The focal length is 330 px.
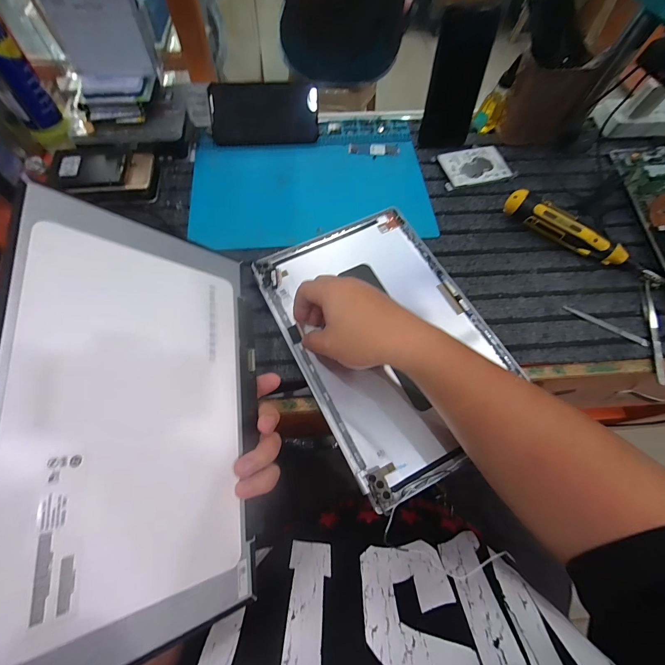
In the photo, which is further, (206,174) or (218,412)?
(206,174)

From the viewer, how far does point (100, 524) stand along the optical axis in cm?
19.6

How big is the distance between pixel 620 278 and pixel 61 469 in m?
0.622

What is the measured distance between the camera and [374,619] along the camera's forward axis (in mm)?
263

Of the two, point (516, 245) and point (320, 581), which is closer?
point (320, 581)

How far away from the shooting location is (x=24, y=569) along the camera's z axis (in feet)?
0.538

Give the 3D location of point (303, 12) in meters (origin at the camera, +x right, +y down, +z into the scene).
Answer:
(-0.090, -0.941, 0.974)

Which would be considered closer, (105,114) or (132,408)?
(132,408)

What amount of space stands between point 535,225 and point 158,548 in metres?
0.543

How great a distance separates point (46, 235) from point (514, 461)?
0.374 metres

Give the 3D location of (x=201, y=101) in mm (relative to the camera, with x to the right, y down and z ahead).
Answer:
(-207, -359, 505)

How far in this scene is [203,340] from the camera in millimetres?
290

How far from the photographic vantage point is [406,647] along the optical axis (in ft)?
0.799

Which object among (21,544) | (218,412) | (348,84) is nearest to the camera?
(21,544)

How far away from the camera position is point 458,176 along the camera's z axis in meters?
0.504

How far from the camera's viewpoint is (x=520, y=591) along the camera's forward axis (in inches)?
10.42

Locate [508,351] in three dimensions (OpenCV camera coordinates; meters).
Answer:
(0.203, 0.023, 0.394)

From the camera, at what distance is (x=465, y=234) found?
1.542ft

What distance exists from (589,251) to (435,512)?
39.1 cm

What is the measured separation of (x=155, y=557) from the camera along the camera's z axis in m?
0.218

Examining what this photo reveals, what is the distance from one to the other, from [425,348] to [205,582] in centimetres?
24.8

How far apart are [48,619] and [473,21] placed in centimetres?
70.6

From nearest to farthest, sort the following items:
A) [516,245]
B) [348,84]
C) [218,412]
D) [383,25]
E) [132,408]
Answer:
[132,408], [218,412], [516,245], [383,25], [348,84]
